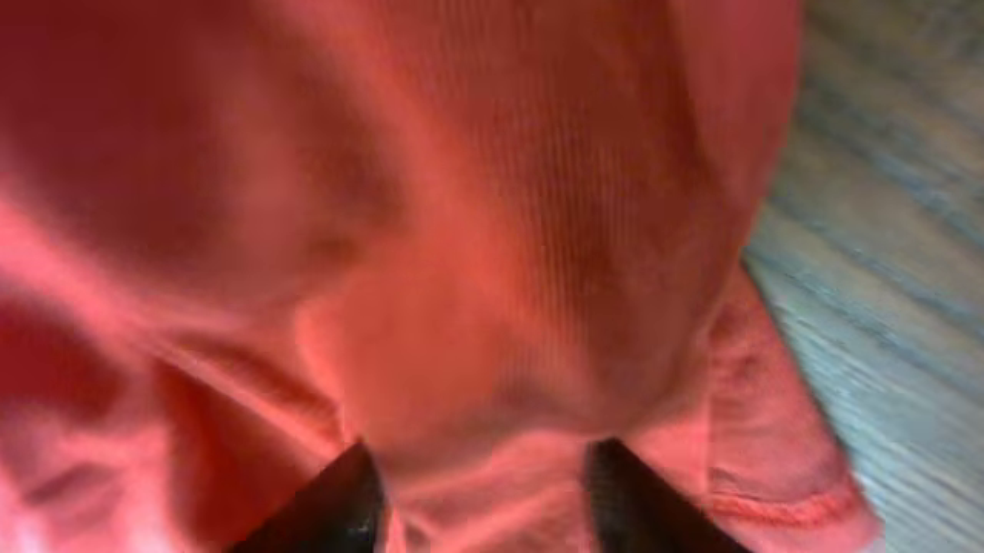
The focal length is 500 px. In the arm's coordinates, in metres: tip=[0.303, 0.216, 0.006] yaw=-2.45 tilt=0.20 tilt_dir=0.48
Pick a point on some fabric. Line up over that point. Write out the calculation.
Fabric: pixel (377, 212)
Where the gripper would land: (489, 447)
Gap right in the picture ≈ -0.021 m
Gap up in the picture ≈ 0.046 m
Picture right, in the arm's axes = (cos(yaw), sin(yaw)) = (cos(-2.45), sin(-2.45)) = (-0.770, -0.638)
Picture up, in the arm's axes = (-sin(yaw), cos(yaw)) = (0.638, -0.770)
Move = gap right * picture right + gap up * picture up = -0.021 * (-0.770, -0.638) + 0.046 * (0.638, -0.770) = (0.046, -0.022) m
Target = tip + move = (0.303, 0.216) + (0.046, -0.022) = (0.349, 0.194) m
Distance to move = sqrt(0.046^2 + (-0.022)^2) = 0.051 m
Lined up to begin with (within 0.02 m)? 0.051 >= 0.02, so no
